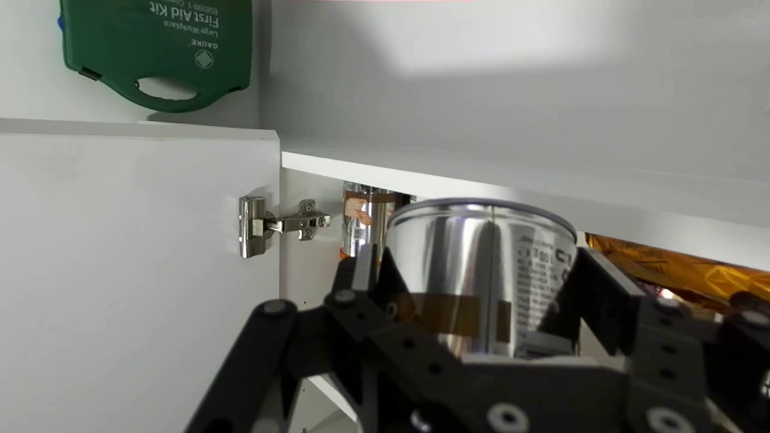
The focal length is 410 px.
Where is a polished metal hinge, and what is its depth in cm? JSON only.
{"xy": [260, 224], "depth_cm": 45.5}
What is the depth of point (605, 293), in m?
0.14
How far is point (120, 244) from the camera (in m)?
0.39
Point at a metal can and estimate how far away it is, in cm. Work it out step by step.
Position in the image: (482, 251)
Edge pixels: (398, 274), (564, 280)
Size in the image = √((564 - 398)² + (280 - 274)²) = 166 px
Physical size ≈ 5.6 cm
Distance = focal length × physical size / size in the image = 410 × 5.6 / 166 = 13.8 cm
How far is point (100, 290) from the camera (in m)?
0.39
